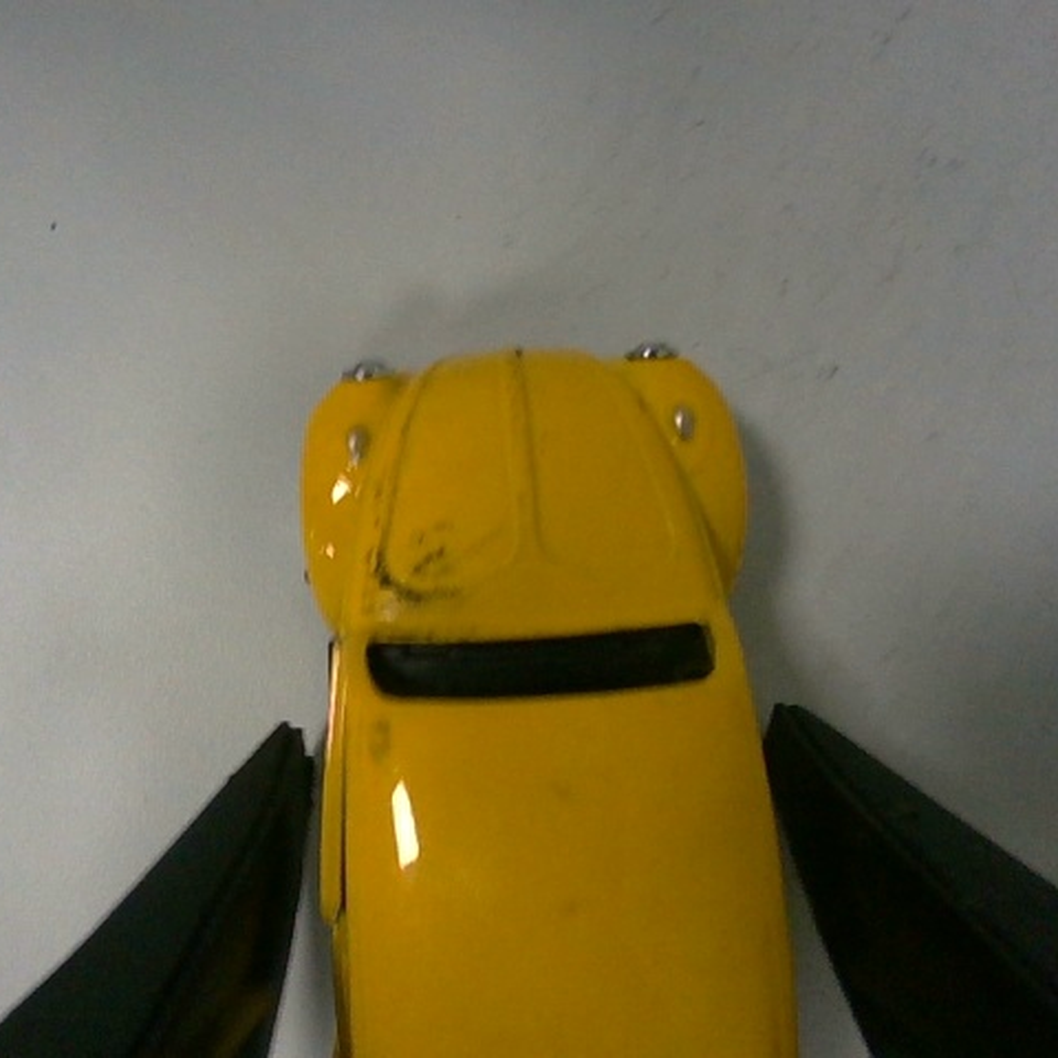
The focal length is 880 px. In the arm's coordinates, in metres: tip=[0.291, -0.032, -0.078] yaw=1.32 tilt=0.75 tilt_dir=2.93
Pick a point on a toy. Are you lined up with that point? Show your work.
Toy: at (538, 730)
Where the gripper would land if lowered straight down: (497, 736)
Gap right in the image ~ 0.003 m
Gap up in the image ~ 0.001 m
Image right, in the arm's axes = (cos(yaw), sin(yaw)) = (cos(1.32), sin(1.32)) = (0.248, 0.969)
Image up, in the arm's axes = (-sin(yaw), cos(yaw)) = (-0.969, 0.248)
Move = gap right * image right + gap up * image up = 0.003 * (0.248, 0.969) + 0.001 * (-0.969, 0.248) = (0.000, 0.003) m
New position = tip + move = (0.291, -0.032) + (0.000, 0.003) = (0.291, -0.029) m
Length of the move = sqrt(0.000**2 + 0.003**2) = 0.003 m
Lined up (within 0.02 m)? 0.003 < 0.02, so yes
